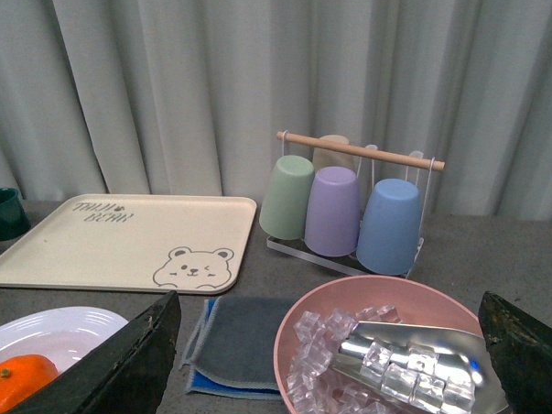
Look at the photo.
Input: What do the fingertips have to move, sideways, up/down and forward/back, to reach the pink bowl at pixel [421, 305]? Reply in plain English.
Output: Move 128 millimetres to the right, 202 millimetres down and 211 millimetres forward.
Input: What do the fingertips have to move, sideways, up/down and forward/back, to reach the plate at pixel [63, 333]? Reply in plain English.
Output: Move 280 millimetres to the left, 262 millimetres down and 225 millimetres forward.
